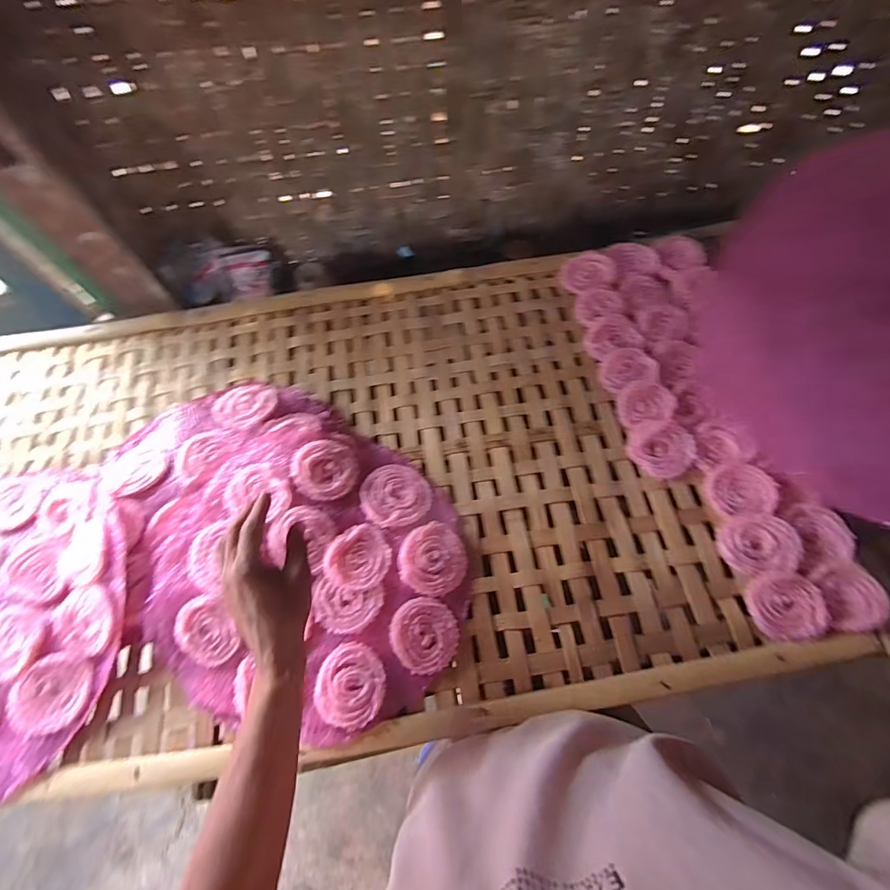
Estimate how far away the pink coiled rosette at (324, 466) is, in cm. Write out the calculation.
Edges: (290, 470), (359, 470)
True size ≈ 8.7 cm
Apparent size = 359 - 290 = 69 px
Focal length ≈ 430 px
Distance = focal length * true size / apparent size = 430 * 8.7 / 69 = 54.2 cm
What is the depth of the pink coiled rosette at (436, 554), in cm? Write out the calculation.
Edges: (433, 521), (433, 597)
True size ≈ 9.0 cm
Apparent size = 597 - 521 = 76 px
Distance = focal length * true size / apparent size = 430 * 9.0 / 76 = 50.9 cm
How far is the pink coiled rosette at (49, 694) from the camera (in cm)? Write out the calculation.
Edges: (8, 694), (91, 694)
True size ≈ 9.0 cm
Apparent size = 91 - 8 = 83 px
Distance = focal length * true size / apparent size = 430 * 9.0 / 83 = 46.6 cm
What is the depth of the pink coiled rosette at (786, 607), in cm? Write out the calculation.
Edges: (746, 608), (827, 608)
True size ≈ 8.8 cm
Apparent size = 827 - 746 = 81 px
Distance = focal length * true size / apparent size = 430 * 8.8 / 81 = 46.7 cm
